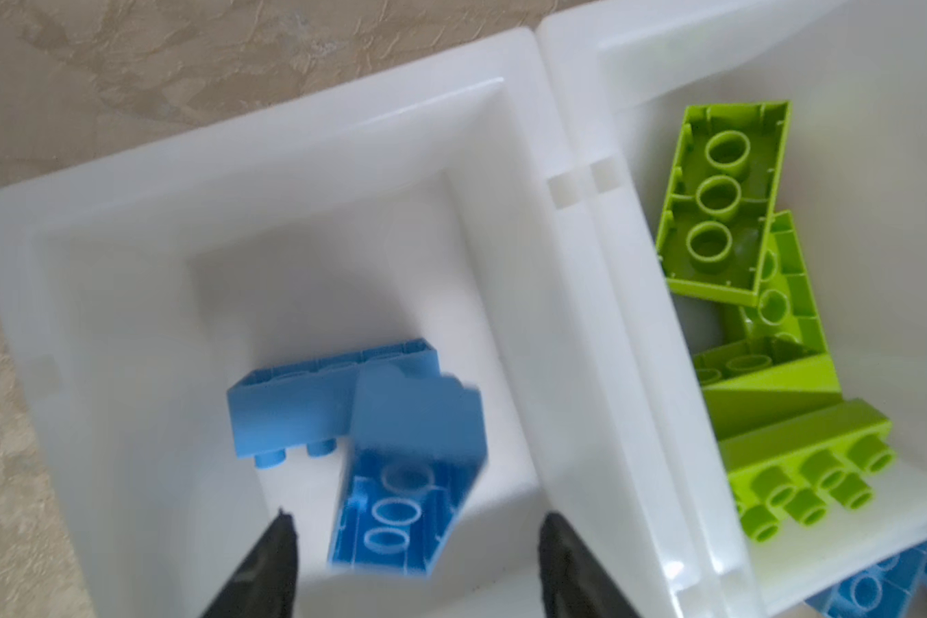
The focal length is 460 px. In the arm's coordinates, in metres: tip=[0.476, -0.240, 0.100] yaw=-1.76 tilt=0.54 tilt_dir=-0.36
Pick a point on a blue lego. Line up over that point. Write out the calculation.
Blue lego: at (864, 602)
Where the gripper would land: (403, 489)
Gap right in the image ≈ 0.187 m
Gap up in the image ≈ -0.066 m
Image right, in the arm's axes = (cos(yaw), sin(yaw)) = (cos(-1.76), sin(-1.76)) = (-0.188, -0.982)
Image up, in the arm's axes = (-sin(yaw), cos(yaw)) = (0.982, -0.188)
Move = gap right × image right + gap up × image up = 0.187 × (-0.188, -0.982) + (-0.066) × (0.982, -0.188) = (-0.100, -0.171) m
Goal = tip + move = (0.476, -0.240) + (-0.100, -0.171) = (0.376, -0.411) m
Length of the move = √((-0.100)² + (-0.171)²) = 0.198 m
Lined up before the move (within 0.02 m)? 0.198 ≥ 0.02, so no
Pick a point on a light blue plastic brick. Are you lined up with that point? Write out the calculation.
Light blue plastic brick: at (289, 405)
Where the gripper would land: (403, 489)
Gap right in the image ≈ -0.032 m
Gap up in the image ≈ 0.017 m
Image right, in the arm's axes = (cos(yaw), sin(yaw)) = (cos(-1.76), sin(-1.76)) = (-0.188, -0.982)
Image up, in the arm's axes = (-sin(yaw), cos(yaw)) = (0.982, -0.188)
Move = gap right × image right + gap up × image up = -0.032 × (-0.188, -0.982) + 0.017 × (0.982, -0.188) = (0.023, 0.028) m
Goal = tip + move = (0.476, -0.240) + (0.023, 0.028) = (0.499, -0.212) m
Length of the move = √(0.023² + 0.028²) = 0.036 m
Lined up (within 0.02 m)? 0.036 ≥ 0.02, so no
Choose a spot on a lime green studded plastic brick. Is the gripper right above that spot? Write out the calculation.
Lime green studded plastic brick: at (714, 234)
Where the gripper would land: (403, 489)
Gap right in the image ≈ 0.108 m
Gap up in the image ≈ 0.067 m
Image right, in the arm's axes = (cos(yaw), sin(yaw)) = (cos(-1.76), sin(-1.76)) = (-0.188, -0.982)
Image up, in the arm's axes = (-sin(yaw), cos(yaw)) = (0.982, -0.188)
Move = gap right × image right + gap up × image up = 0.108 × (-0.188, -0.982) + 0.067 × (0.982, -0.188) = (0.045, -0.119) m
Goal = tip + move = (0.476, -0.240) + (0.045, -0.119) = (0.521, -0.359) m
Length of the move = √(0.045² + (-0.119)²) = 0.127 m
Lined up (within 0.02 m)? 0.127 ≥ 0.02, so no
